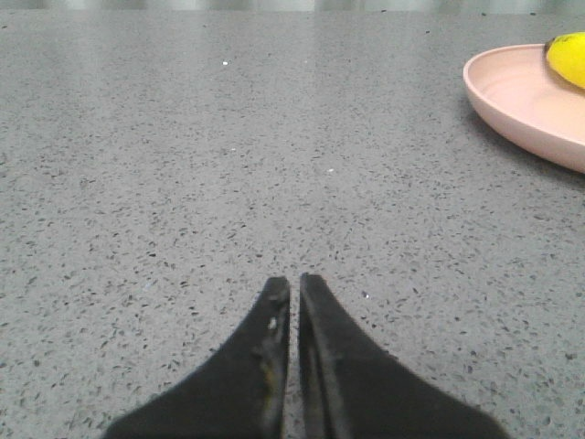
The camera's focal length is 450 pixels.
How far ahead along the tool axis is the banana from the TCP? Roughly is fine. Answer in a sentence. -> Along where the gripper points, the separation between its tips and the banana is 10 in.
To line the hand up with the banana, how far left or right, and how far up or down? Roughly is fine. Answer in a sentence. -> The horizontal and vertical correction to target the banana is 8 in to the right and 2 in up.
